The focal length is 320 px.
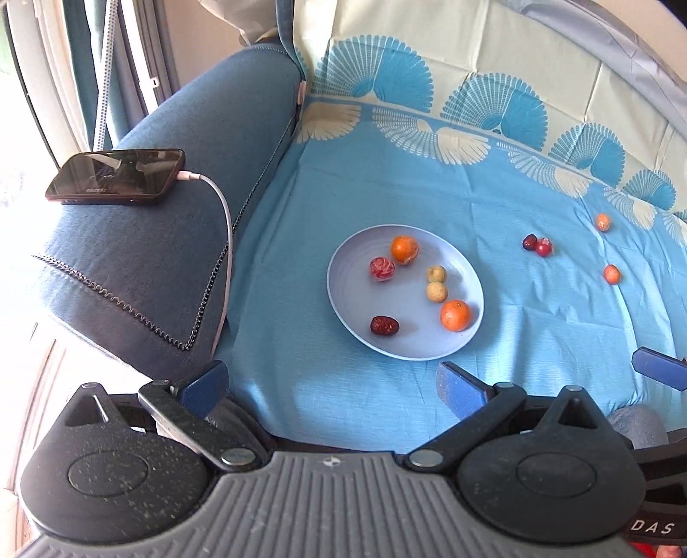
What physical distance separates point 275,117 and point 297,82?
159 mm

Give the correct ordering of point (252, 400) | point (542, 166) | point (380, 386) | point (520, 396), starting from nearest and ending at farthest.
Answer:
point (520, 396), point (252, 400), point (380, 386), point (542, 166)

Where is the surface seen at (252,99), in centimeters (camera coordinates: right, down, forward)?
(-13.0, -29.6, 43.1)

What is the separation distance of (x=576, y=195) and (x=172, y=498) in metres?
0.834

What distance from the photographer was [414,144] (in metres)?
0.604

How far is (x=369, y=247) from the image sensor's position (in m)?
0.423

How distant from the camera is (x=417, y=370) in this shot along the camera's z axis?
1.140 ft

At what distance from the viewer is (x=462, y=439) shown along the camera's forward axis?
0.067 meters

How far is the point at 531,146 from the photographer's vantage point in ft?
2.053

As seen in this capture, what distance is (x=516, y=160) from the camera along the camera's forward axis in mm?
610

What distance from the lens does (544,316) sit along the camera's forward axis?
39.0cm

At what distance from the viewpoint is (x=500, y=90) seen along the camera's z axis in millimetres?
549

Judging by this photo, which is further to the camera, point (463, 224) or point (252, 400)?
point (463, 224)

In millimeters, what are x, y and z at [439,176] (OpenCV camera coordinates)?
(195, -207, 552)

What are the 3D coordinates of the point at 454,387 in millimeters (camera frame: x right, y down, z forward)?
(49, 41, 119)

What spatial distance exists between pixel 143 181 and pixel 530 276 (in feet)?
1.744

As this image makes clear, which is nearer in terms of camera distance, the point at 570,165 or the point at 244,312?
the point at 244,312

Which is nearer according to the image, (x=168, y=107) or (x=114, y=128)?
(x=168, y=107)

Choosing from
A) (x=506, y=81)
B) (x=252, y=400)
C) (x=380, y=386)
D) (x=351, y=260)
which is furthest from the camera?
(x=506, y=81)

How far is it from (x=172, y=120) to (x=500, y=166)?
627mm

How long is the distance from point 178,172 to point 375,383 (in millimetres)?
302

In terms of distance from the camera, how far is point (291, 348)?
1.138 ft

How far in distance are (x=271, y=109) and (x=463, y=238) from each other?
1.251ft
